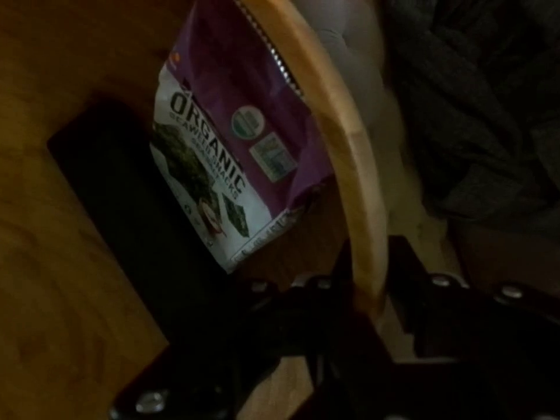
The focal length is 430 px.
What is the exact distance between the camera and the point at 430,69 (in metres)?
0.751

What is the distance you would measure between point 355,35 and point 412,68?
12.6 cm

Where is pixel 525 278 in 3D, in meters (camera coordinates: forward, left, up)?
(0.938, -0.549, -0.154)

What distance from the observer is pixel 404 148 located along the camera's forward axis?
0.826m

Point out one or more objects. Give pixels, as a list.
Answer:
- black box (123, 210)

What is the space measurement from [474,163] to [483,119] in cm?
8.1

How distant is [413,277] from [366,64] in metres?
0.689

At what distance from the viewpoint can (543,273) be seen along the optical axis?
0.920 metres

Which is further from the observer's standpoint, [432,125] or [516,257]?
[516,257]

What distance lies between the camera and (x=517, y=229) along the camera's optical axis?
0.891m

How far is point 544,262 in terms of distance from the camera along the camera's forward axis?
909 mm

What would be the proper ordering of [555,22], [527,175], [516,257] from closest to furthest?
[555,22] < [527,175] < [516,257]

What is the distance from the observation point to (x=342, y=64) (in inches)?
27.25

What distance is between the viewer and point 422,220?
877mm

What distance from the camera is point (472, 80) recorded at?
29.60 inches

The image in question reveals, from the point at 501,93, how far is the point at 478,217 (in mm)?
244

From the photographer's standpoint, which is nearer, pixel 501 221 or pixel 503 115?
pixel 503 115

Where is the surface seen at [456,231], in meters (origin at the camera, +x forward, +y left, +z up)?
(0.967, -0.405, -0.049)
